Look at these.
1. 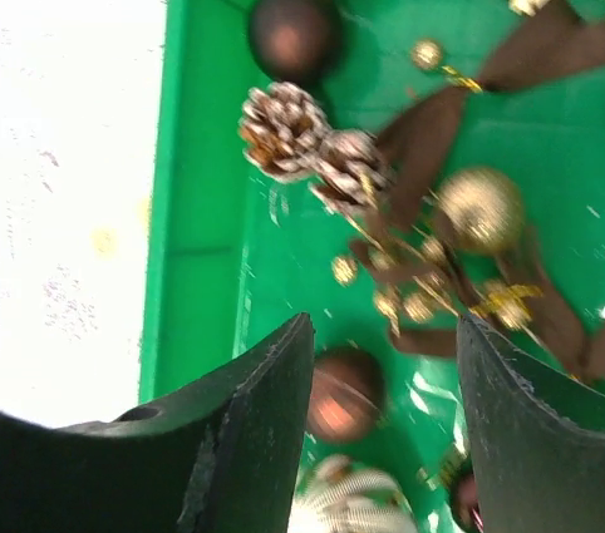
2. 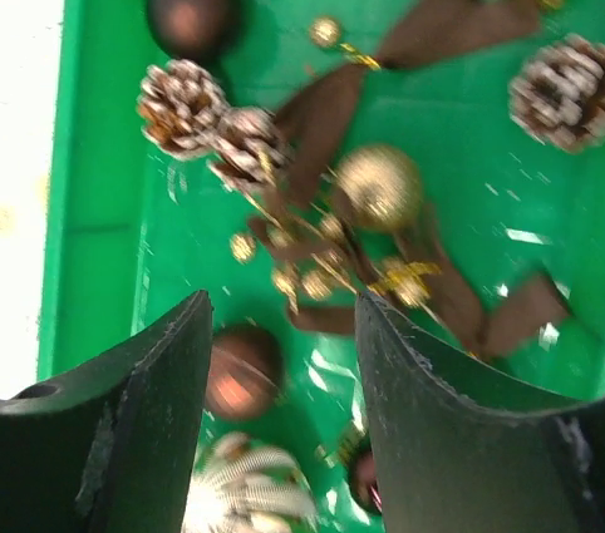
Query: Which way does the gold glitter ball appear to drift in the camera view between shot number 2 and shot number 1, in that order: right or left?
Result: right
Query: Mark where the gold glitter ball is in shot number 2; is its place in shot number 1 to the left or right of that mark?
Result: right
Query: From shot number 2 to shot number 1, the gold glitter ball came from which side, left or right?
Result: left
